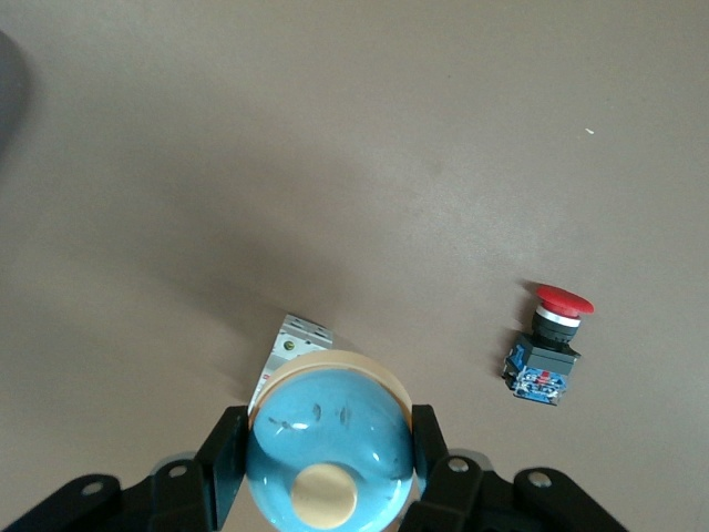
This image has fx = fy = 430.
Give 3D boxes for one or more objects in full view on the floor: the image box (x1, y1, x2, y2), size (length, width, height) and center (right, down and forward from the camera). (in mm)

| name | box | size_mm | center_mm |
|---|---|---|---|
| red emergency stop button | [536, 285, 594, 319] | [32, 16, 31] | [143, 24, 297] |

